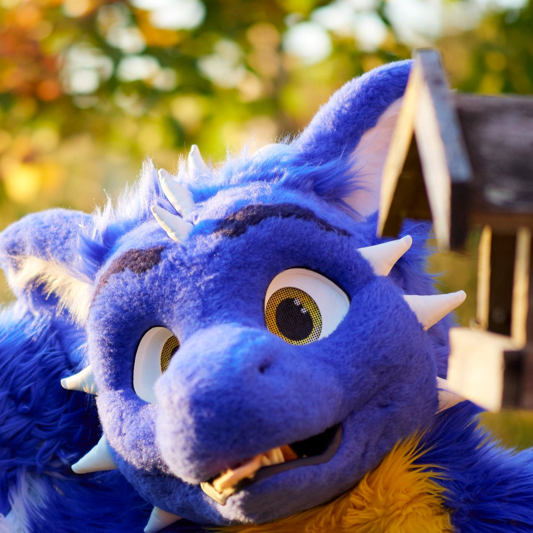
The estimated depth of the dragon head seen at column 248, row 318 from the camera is 114.6 cm.
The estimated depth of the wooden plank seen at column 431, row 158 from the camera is 95.6 cm.
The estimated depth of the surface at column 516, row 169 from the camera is 94.3 cm.
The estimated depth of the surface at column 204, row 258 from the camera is 116.5 cm.
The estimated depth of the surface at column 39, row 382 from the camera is 138.3 cm.
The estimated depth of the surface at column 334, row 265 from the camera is 117.5 cm.
